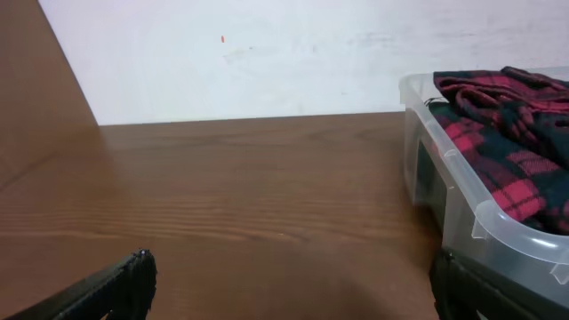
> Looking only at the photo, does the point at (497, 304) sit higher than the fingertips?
No.
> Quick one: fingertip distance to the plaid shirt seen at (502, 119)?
24.6 centimetres.
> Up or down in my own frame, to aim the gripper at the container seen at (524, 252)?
Down.
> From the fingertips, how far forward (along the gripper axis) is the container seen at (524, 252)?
3.1 centimetres.
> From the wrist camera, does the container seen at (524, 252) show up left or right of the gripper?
Right.
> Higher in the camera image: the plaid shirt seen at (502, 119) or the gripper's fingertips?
The plaid shirt seen at (502, 119).
